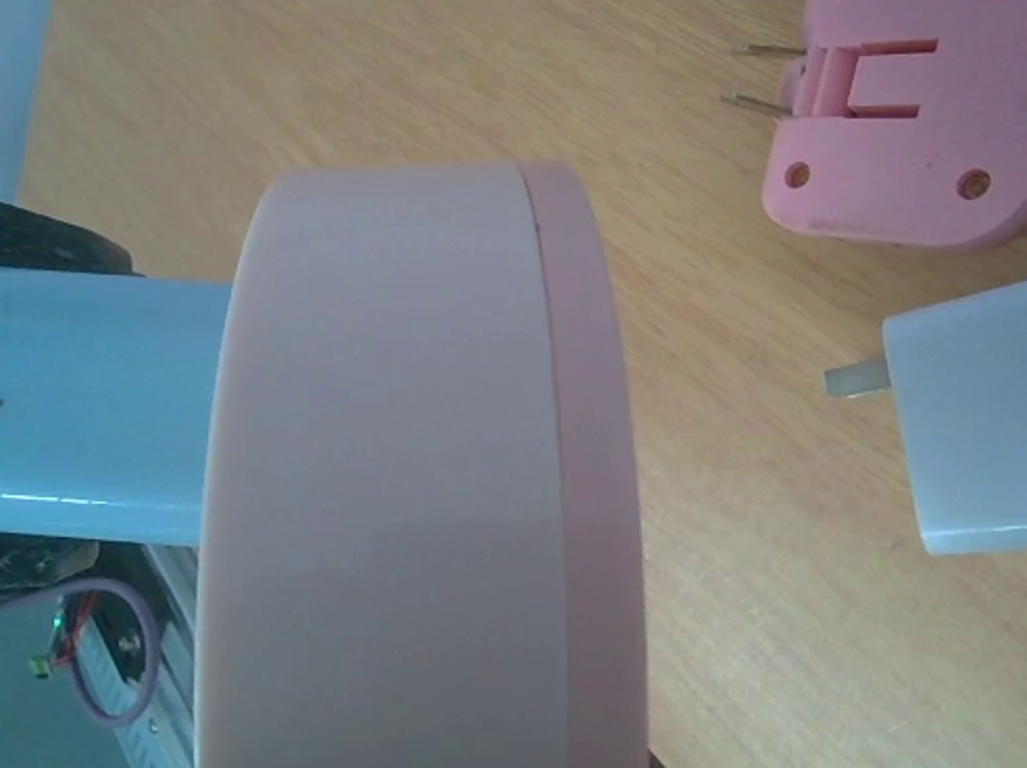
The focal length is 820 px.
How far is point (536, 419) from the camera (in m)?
0.06
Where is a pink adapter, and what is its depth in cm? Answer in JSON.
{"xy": [934, 86], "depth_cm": 16.4}
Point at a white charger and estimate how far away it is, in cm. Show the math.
Position in the image: (994, 375)
Opposite edges: (964, 299), (981, 550)
Span in the image = √((981 − 964)² + (550 − 299)²) = 252 px
Actual span ≈ 4.8 cm
Depth = focal length × actual span ÷ span in the image = 820 × 4.8 ÷ 252 = 15.6 cm
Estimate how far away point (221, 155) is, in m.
0.39
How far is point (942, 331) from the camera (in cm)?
15.5
